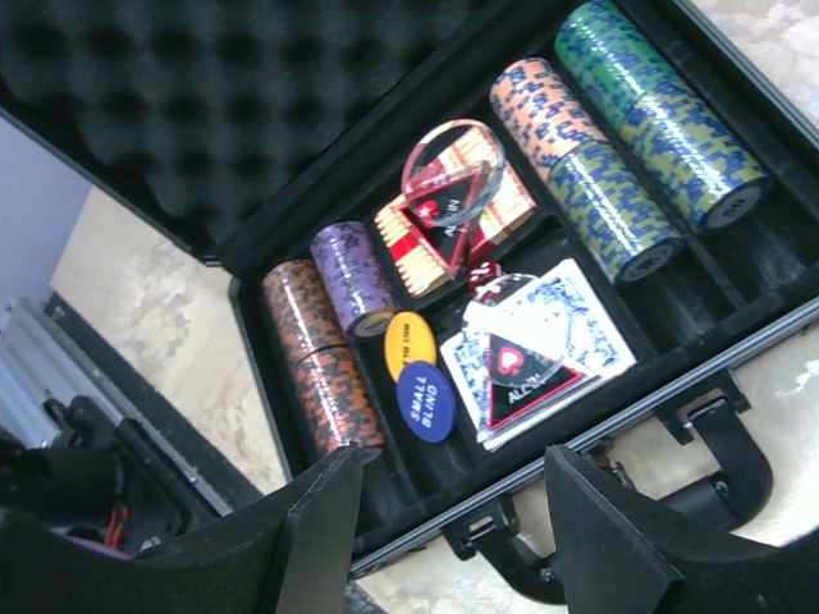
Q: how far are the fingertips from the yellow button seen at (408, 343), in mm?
187 mm
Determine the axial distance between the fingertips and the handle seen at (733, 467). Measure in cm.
4.6 cm
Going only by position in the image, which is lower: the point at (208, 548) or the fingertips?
the point at (208, 548)
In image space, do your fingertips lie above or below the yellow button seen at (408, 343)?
below
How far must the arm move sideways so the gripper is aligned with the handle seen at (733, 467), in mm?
right: 120 mm
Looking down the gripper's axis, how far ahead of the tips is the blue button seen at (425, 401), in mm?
118 mm
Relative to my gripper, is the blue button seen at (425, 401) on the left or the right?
left
